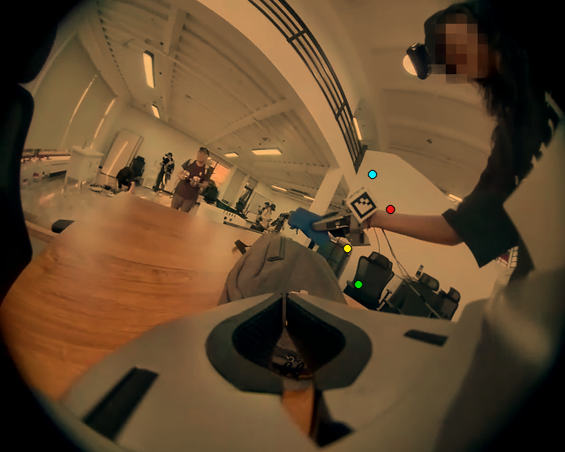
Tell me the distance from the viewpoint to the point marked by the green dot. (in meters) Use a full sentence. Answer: From where the picture was taken, the point marked by the green dot is about 1.72 m away.
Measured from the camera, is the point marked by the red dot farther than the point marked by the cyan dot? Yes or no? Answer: no
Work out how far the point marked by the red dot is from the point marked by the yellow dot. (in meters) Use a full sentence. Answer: The segment joining the point marked by the red dot and the point marked by the yellow dot has a length of 1.38 m.
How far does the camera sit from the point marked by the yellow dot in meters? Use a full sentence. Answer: The z-distance from the camera to the point marked by the yellow dot is 2.24 m.
